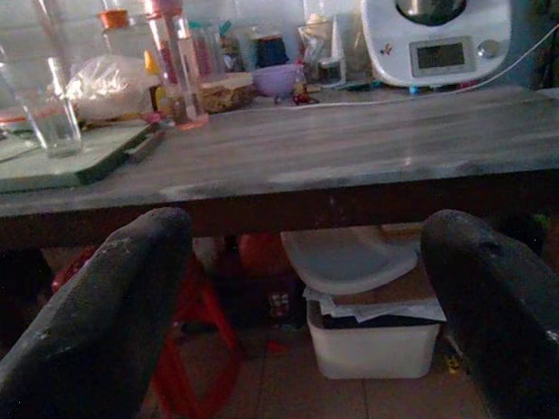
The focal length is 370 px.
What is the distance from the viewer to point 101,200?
0.467 m

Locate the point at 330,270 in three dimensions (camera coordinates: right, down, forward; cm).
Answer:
(12.6, 14.9, 90.1)

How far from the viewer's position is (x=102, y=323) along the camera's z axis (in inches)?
2.30

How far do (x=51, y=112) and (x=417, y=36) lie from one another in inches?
26.88

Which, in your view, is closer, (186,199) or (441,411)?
(186,199)

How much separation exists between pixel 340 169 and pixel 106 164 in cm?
33.9

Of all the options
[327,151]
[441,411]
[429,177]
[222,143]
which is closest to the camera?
[429,177]

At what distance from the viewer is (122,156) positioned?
1.906 ft

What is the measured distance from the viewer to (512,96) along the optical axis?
63.1 cm

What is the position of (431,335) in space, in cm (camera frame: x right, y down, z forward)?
(35.0, 29.0, 83.9)

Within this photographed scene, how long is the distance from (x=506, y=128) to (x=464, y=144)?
8.6cm

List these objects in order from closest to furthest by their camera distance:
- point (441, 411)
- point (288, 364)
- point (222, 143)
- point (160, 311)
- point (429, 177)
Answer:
point (160, 311) → point (429, 177) → point (222, 143) → point (441, 411) → point (288, 364)

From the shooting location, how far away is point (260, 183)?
0.441 metres

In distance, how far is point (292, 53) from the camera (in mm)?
974

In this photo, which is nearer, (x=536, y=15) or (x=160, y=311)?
(x=160, y=311)

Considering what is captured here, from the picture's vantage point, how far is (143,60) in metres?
0.778

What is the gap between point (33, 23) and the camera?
1.005 m

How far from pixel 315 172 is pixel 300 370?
2.351 feet

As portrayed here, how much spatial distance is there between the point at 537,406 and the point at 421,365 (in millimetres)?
947

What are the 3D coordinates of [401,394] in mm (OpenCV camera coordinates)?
(296, 449, 887)

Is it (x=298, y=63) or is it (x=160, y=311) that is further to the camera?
(x=298, y=63)

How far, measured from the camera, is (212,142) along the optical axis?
61.2cm

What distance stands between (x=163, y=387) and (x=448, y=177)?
0.675 meters
